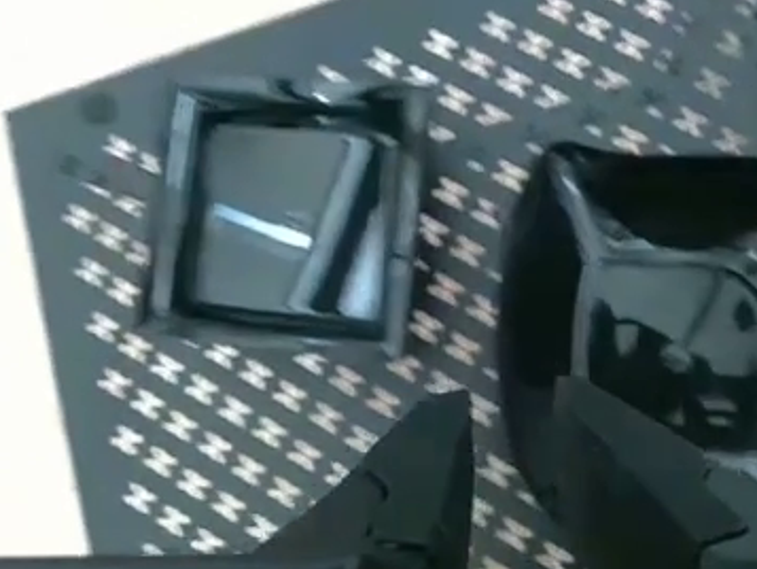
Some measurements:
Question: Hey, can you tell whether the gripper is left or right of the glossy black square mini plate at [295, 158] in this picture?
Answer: Right

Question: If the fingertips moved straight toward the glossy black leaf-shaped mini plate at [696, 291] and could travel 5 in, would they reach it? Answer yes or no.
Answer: Yes

